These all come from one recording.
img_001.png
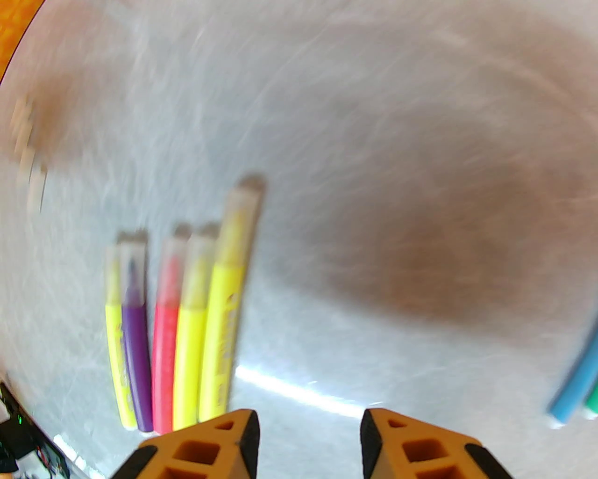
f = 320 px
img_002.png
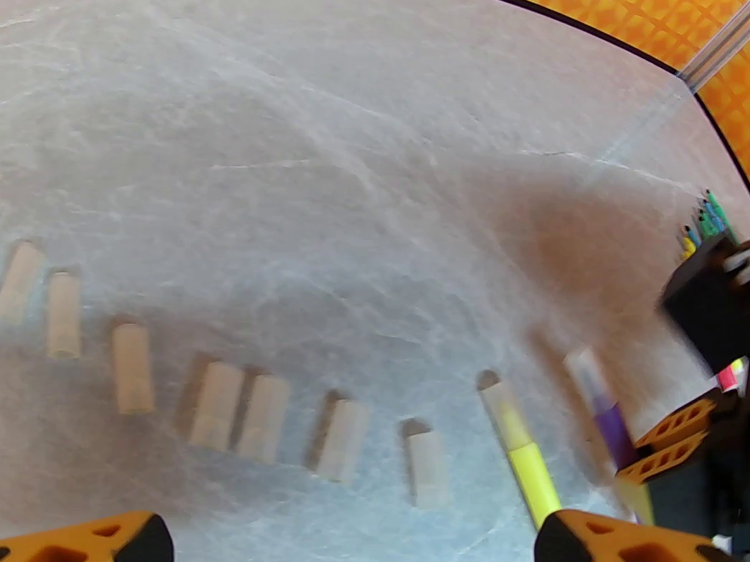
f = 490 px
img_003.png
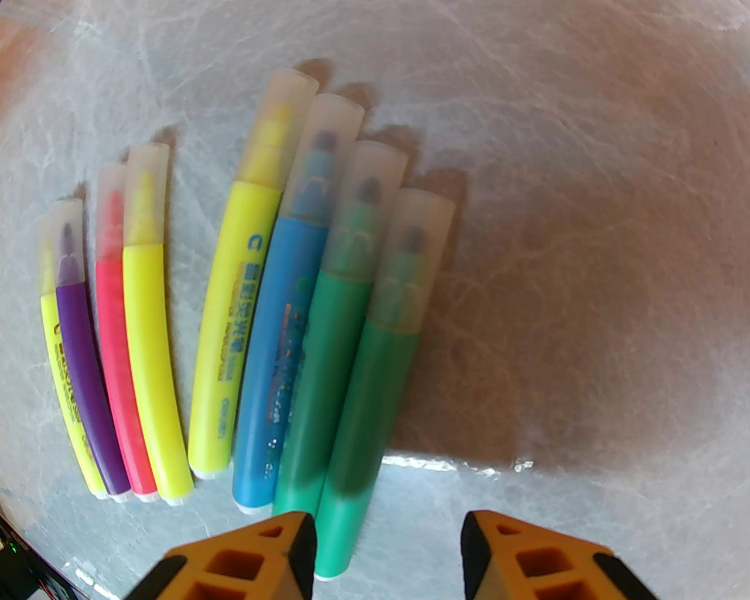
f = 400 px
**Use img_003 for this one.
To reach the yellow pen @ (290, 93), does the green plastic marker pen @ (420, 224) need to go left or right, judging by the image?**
left

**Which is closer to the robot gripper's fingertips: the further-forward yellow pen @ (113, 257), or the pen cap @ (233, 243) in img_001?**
pen cap

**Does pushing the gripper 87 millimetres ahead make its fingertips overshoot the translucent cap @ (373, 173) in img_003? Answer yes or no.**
yes

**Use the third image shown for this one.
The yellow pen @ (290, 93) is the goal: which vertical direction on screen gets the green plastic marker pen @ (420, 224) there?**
up

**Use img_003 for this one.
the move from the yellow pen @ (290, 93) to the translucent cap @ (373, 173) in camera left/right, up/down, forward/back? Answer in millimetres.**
25 to the right, 29 down, 1 forward

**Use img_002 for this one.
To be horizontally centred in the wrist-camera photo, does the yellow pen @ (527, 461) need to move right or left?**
left

